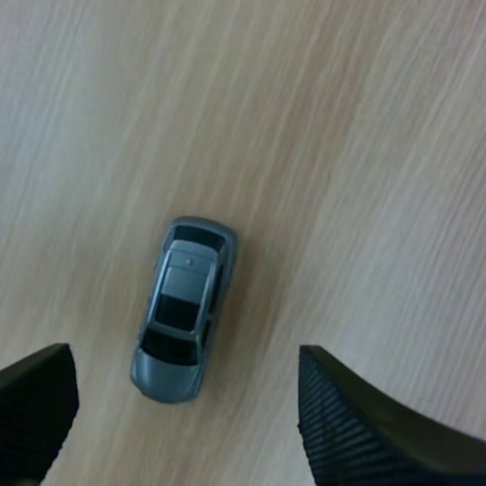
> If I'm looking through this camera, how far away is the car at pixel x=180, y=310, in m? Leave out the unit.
0.14
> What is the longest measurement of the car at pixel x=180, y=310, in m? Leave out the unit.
0.07
